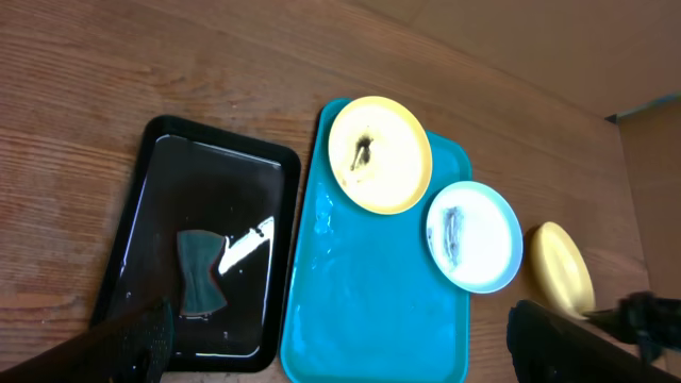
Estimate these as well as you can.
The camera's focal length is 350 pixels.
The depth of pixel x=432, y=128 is 0.636 meters.
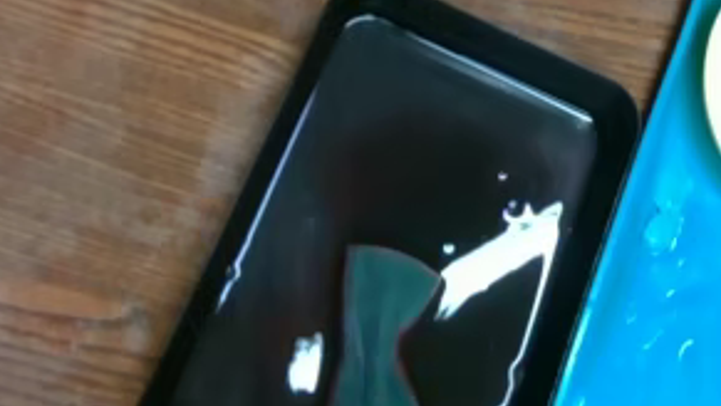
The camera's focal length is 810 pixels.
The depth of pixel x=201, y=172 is 0.452 meters.
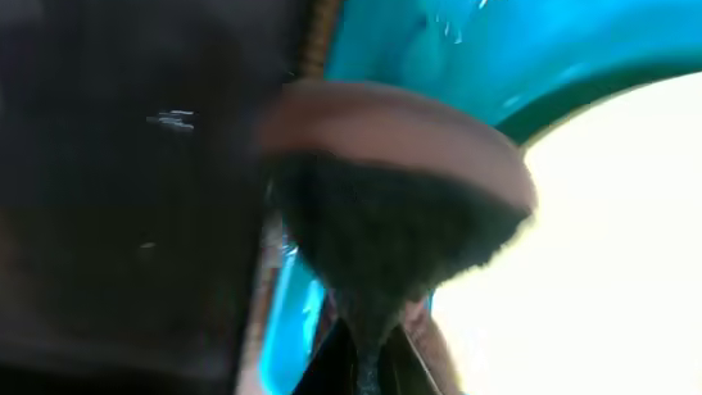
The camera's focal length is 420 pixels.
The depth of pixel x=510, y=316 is 0.191 meters.
